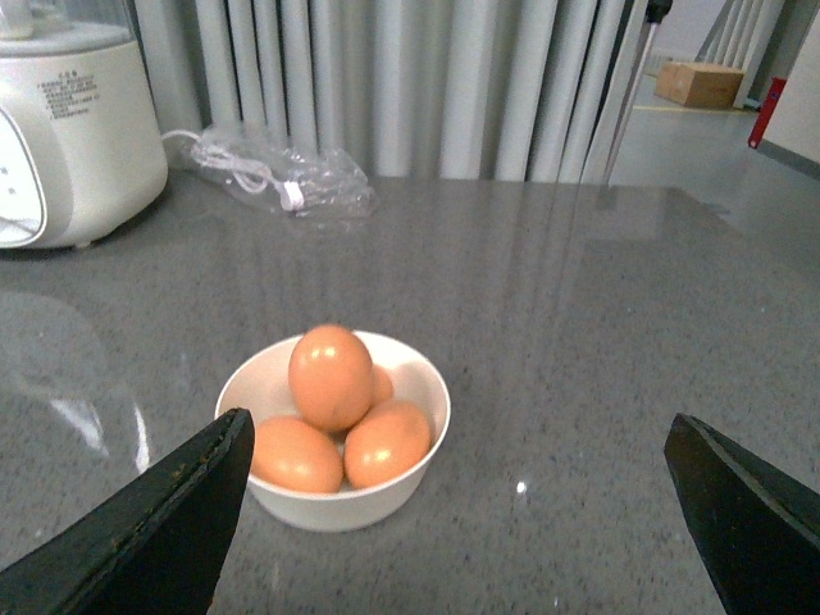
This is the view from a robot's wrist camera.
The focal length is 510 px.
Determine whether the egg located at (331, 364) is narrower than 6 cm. yes
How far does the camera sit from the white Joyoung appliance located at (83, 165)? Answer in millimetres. 429 mm
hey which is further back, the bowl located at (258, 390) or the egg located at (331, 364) the bowl
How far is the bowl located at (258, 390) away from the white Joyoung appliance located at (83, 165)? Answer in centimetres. 29.4 cm
